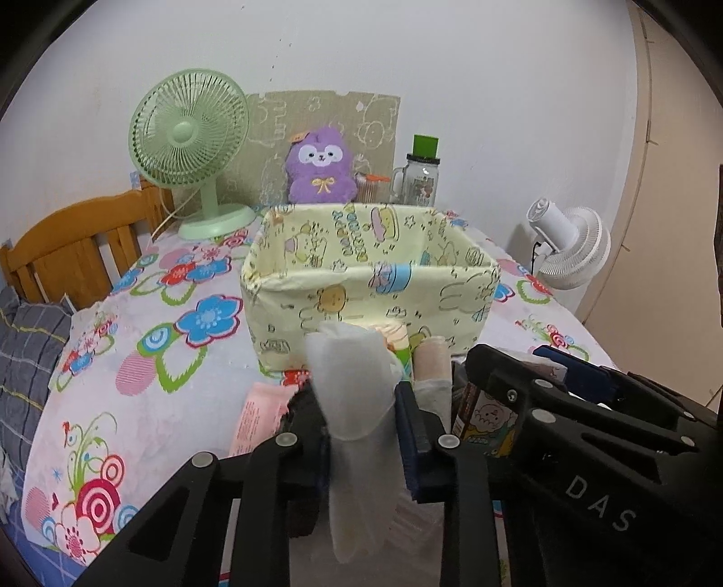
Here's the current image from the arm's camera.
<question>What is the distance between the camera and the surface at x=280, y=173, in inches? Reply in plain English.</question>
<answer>The surface at x=280, y=173 is at a depth of 23 inches.</answer>
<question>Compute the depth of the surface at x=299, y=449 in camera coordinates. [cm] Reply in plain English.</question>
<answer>The surface at x=299, y=449 sits 7 centimetres from the camera.</answer>
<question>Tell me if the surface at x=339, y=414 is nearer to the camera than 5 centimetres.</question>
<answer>No</answer>
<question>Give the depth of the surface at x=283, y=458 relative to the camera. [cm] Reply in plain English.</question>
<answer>From the viewpoint of this photo, the surface at x=283, y=458 is 7 centimetres away.</answer>
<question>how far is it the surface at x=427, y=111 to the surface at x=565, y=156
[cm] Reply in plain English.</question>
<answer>distance from the surface at x=427, y=111 to the surface at x=565, y=156 is roughly 55 centimetres</answer>
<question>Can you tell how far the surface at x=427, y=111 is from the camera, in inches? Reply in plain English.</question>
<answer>The camera sees the surface at x=427, y=111 at a depth of 21 inches.</answer>
